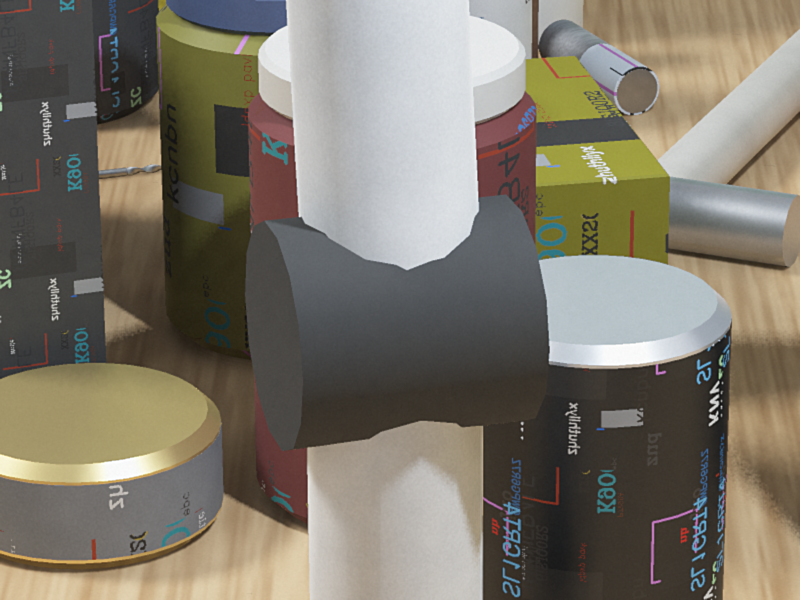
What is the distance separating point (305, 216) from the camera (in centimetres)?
86.5

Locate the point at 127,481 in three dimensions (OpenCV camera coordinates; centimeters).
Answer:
(-8.2, 5.4, 106.4)

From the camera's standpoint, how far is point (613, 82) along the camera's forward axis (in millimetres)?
1450

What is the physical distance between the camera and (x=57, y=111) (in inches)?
43.87

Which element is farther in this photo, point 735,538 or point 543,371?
point 735,538

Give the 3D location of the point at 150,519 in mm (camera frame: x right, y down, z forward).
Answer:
(-75, 66, 1072)

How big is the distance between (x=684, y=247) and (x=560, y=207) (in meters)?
0.15

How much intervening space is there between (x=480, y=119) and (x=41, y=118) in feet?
0.49

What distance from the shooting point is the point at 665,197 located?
3.857 ft

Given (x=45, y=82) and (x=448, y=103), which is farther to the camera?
(x=45, y=82)

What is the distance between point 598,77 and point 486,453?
1.650 feet

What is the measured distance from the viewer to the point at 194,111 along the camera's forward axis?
1193mm

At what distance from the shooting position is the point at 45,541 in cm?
106.9

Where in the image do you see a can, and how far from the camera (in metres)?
(105, 465), 1.063 metres

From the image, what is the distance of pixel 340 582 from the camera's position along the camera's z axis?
34.99 inches

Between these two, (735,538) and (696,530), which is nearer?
(696,530)

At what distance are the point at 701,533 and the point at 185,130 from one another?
29.2 cm

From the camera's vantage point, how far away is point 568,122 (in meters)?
1.22
